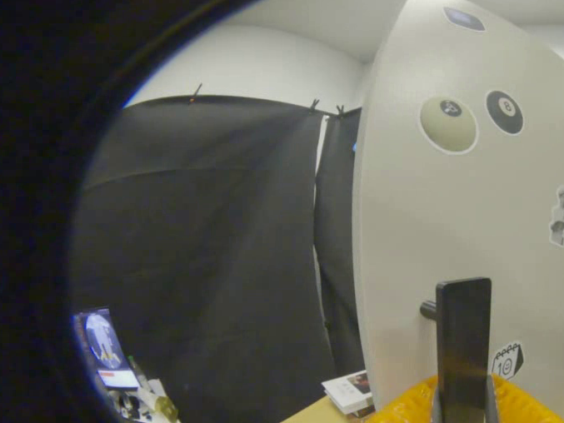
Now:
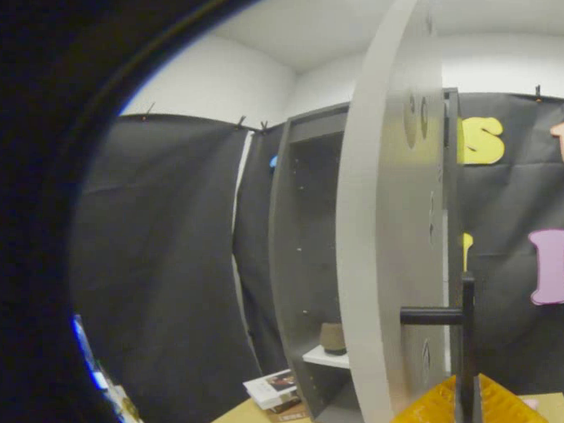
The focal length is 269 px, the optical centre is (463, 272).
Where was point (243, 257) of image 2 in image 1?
[324, 244]
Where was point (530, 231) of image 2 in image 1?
out of view
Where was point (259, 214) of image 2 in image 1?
[343, 199]
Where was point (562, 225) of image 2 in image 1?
out of view
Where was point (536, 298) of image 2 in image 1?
out of view
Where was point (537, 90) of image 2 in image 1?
out of view
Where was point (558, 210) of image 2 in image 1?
out of view
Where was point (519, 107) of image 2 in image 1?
out of view
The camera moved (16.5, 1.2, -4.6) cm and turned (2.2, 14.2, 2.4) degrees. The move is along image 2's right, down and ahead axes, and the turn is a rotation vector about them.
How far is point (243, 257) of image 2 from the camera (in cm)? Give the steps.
Same point in image 1: (324, 244)
Lens distortion: too large to triangulate
Depth by eye ≈ 90.7 cm
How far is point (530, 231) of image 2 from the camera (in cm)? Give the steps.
Same point in image 1: out of view, so can't triangulate
Depth by eye ≈ 93.0 cm
